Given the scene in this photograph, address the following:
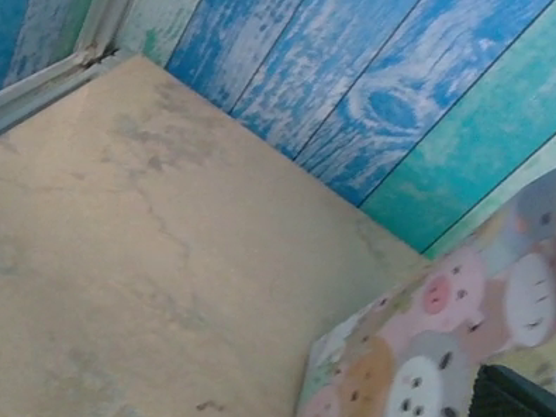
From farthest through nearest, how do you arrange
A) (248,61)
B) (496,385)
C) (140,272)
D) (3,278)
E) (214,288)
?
1. (248,61)
2. (214,288)
3. (140,272)
4. (3,278)
5. (496,385)

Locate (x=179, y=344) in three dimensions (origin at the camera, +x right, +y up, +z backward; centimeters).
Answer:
(-7.2, -9.9, -39.7)

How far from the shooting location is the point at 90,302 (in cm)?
37.9

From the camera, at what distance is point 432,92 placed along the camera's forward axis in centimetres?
58.9

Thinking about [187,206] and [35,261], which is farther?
[187,206]

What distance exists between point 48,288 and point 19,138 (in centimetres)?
14.9

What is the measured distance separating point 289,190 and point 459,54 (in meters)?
0.217

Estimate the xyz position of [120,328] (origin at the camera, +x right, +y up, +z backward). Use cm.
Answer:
(-11.1, -8.5, -37.8)

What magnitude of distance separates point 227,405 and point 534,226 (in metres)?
0.231

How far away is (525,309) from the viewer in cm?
26.0

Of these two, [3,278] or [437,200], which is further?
[437,200]

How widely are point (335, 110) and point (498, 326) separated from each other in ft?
1.295

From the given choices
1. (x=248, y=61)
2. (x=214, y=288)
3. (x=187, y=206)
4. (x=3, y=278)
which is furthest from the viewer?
(x=248, y=61)

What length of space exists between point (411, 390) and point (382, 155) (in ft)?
1.255

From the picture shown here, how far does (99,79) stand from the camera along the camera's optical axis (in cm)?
55.5

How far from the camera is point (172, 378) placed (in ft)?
1.233

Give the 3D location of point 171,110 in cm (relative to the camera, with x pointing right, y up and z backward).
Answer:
(-11.6, 10.6, -58.6)

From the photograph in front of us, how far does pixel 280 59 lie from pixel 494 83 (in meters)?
0.219

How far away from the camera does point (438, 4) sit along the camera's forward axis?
1.794ft

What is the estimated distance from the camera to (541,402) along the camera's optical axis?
0.083 metres

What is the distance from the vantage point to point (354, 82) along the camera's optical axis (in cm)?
60.4

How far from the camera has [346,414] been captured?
0.332 metres

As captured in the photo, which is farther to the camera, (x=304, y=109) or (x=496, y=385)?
(x=304, y=109)
